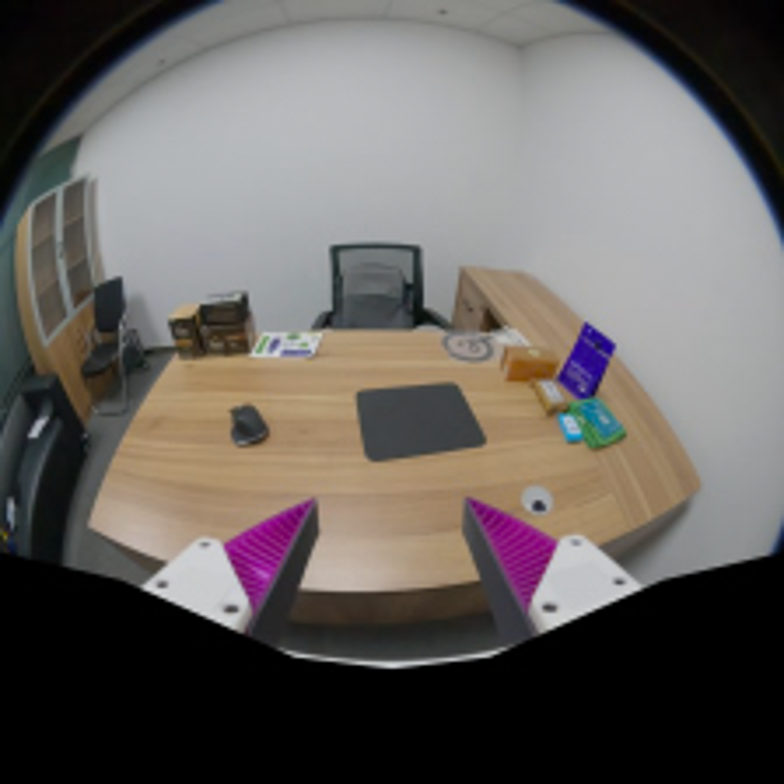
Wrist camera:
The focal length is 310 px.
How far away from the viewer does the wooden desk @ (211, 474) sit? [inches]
The camera is 20.0in from the wooden desk @ (211, 474).
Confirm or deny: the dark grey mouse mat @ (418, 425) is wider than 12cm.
yep
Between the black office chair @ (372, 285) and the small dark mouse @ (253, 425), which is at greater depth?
The black office chair is deeper.
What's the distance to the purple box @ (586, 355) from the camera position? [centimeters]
That's 71.8cm.
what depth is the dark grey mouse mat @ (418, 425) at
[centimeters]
I'd say 65.2cm.
